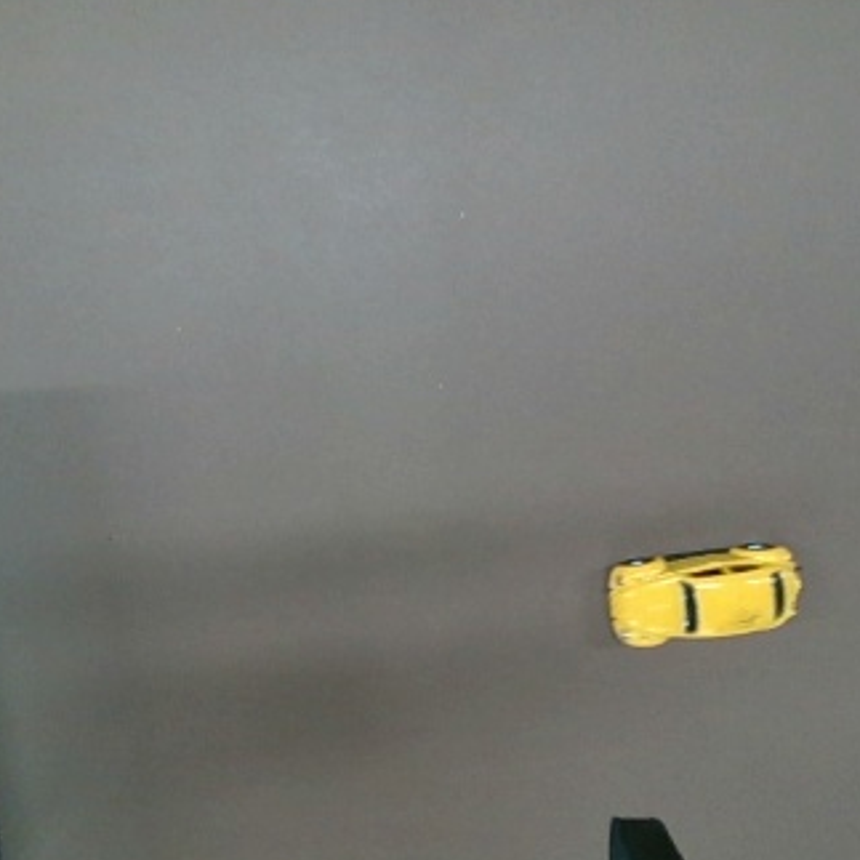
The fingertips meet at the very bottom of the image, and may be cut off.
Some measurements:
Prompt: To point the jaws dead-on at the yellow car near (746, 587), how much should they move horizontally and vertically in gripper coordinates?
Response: Right: 20 cm / down: 4 cm.

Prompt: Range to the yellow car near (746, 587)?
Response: 52 cm.

